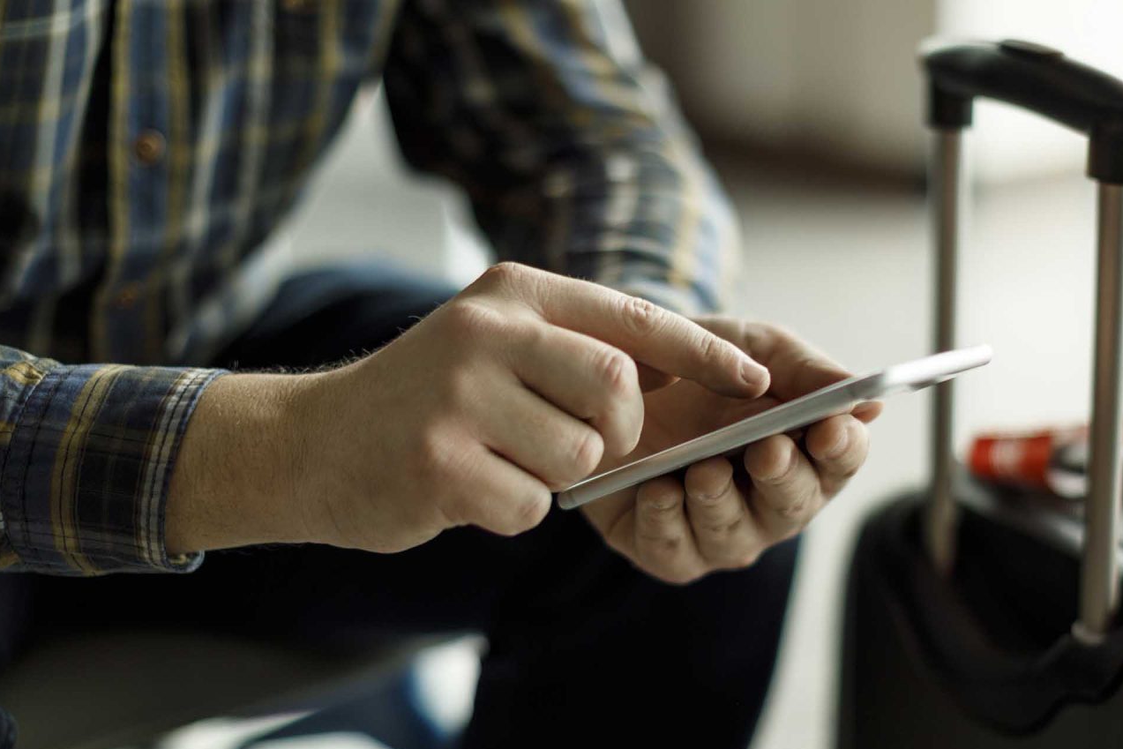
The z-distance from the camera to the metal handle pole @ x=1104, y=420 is 90.7 centimetres.
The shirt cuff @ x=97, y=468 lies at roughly 82.6 centimetres from the camera.
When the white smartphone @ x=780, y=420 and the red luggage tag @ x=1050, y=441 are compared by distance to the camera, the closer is the white smartphone.
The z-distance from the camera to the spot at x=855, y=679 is 107.2 centimetres.
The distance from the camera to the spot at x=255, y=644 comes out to 101.1 centimetres.
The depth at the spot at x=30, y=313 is 103.7 centimetres.
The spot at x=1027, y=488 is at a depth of 102.5 centimetres.
